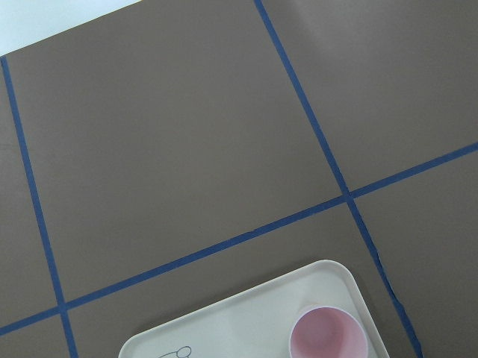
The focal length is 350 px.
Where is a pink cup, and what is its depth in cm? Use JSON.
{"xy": [326, 332], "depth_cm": 41.8}
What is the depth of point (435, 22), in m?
0.493
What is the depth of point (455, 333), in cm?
40.8
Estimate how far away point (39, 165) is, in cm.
49.9
